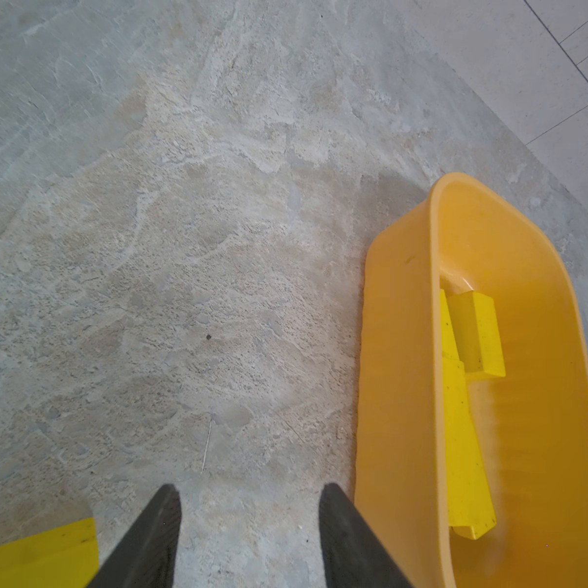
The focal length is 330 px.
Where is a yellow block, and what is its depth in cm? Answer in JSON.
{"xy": [472, 307], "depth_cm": 24.3}
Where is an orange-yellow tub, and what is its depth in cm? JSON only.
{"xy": [465, 243], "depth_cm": 25.8}
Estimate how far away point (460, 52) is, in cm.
39.6
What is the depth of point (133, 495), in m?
0.142
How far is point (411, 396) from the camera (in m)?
0.165
